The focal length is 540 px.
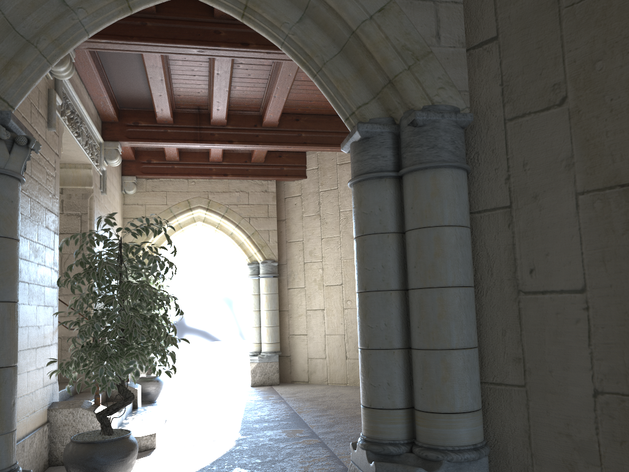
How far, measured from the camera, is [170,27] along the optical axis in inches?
154

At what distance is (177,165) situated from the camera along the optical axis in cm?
755

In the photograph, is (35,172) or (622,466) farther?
(35,172)

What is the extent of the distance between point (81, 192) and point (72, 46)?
11.8 ft

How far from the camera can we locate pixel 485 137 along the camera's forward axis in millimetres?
2191

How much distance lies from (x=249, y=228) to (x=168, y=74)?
2955 millimetres

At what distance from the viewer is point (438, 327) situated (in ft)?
6.68

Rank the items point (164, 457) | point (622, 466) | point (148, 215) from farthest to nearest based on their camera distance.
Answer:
point (148, 215), point (164, 457), point (622, 466)

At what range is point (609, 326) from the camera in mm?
1803

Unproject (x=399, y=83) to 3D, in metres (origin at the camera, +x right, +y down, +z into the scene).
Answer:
(0.33, -0.70, 2.13)

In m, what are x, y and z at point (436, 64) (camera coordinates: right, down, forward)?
(0.48, -0.78, 2.16)

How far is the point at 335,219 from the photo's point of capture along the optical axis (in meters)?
7.60

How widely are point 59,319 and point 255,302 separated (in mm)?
3031

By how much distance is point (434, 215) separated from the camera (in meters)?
2.08

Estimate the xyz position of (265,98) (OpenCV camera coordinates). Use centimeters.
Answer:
(-54, -176, 589)

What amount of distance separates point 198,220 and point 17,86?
19.1 feet

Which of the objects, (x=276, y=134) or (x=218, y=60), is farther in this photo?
(x=276, y=134)

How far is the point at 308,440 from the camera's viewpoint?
4.21 m

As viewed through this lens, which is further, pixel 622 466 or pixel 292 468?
pixel 292 468

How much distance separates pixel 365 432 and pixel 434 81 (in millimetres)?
1432

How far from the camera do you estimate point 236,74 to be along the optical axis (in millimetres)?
5314

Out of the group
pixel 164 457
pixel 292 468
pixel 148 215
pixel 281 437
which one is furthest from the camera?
pixel 148 215

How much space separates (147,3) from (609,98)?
178 centimetres
